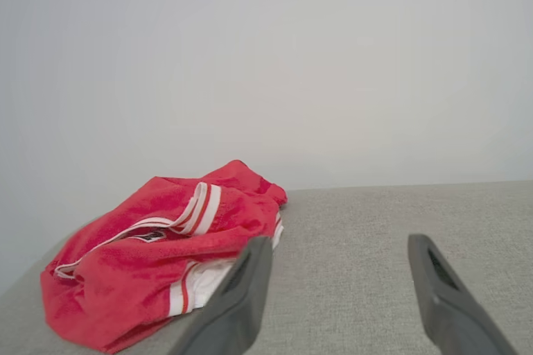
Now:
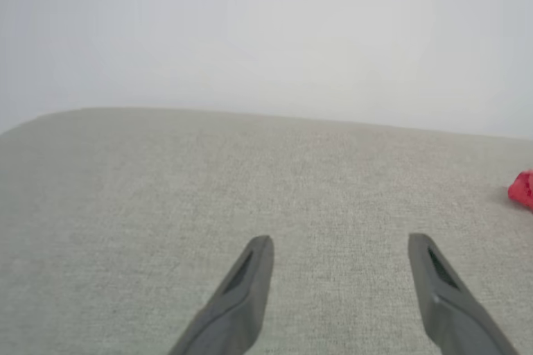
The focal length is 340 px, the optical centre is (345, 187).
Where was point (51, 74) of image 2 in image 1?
[108, 177]
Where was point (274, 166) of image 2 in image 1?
[289, 236]
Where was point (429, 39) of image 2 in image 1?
[421, 103]
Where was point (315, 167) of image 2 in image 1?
[325, 233]
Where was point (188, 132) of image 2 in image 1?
hidden
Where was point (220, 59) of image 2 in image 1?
[244, 147]
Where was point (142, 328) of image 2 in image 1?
out of view
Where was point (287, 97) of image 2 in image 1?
[304, 170]
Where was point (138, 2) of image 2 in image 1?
[174, 112]
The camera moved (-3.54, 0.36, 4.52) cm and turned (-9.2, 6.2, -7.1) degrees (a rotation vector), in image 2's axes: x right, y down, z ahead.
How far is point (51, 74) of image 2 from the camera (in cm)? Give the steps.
Same point in image 1: (108, 177)
Lens distortion: too large to triangulate
Depth by eye ≈ 46.6 cm
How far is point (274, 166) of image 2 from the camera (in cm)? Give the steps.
Same point in image 1: (289, 236)
Lens distortion: small
Without the rotation = (289, 236) rotated by (9.2, -6.2, 7.1) degrees = (249, 172)
Parallax in x = 249 - 274 = -25 px
Pixels from centre = 249 - 345 = -96 px
Depth = (focal length * move right - pixels from centre * move ahead) / parallax = (340 * (-3.54) - (-96) * 4.52) / (-25) = (-1203.6 - (-433.92)) / (-25) = -769.68 / (-25) = 30.8 cm
